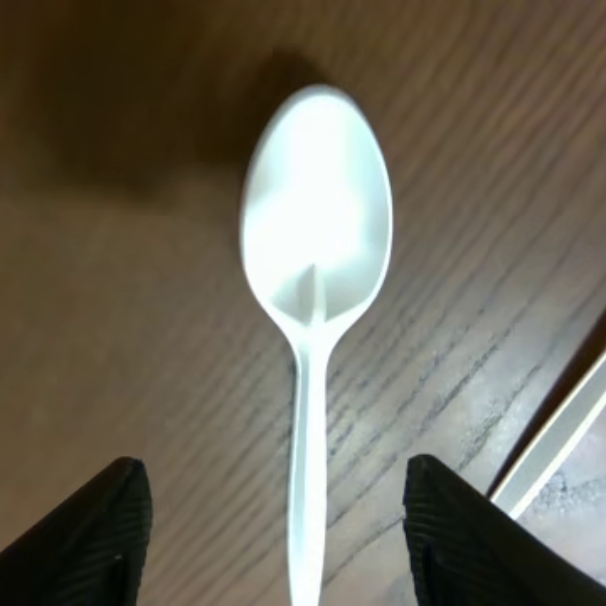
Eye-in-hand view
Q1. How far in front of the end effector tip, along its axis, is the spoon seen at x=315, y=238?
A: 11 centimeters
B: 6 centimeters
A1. B

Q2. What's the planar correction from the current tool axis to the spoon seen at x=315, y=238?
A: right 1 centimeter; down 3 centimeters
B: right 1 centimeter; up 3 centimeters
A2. B

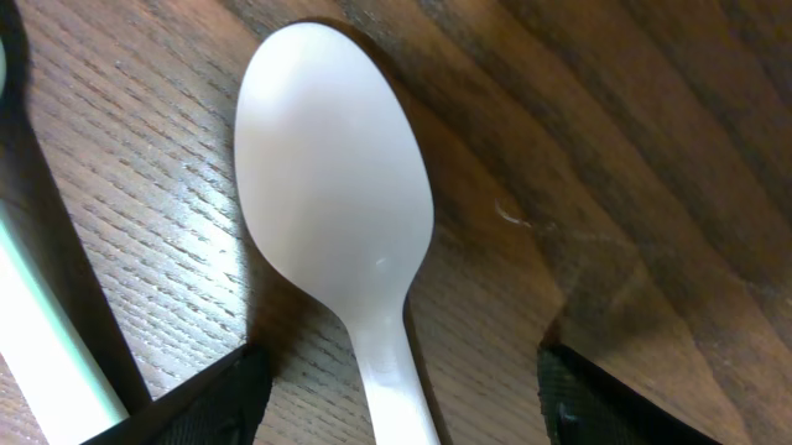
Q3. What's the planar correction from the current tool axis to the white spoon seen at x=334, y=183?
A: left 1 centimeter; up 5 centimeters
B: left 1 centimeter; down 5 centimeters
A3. A

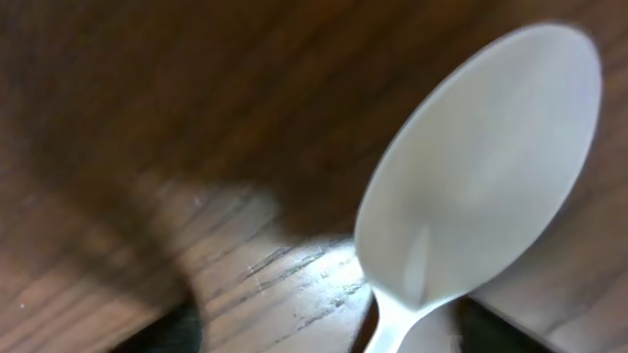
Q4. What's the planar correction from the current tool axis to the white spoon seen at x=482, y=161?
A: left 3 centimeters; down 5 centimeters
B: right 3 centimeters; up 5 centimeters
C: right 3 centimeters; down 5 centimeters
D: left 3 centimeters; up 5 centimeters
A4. B

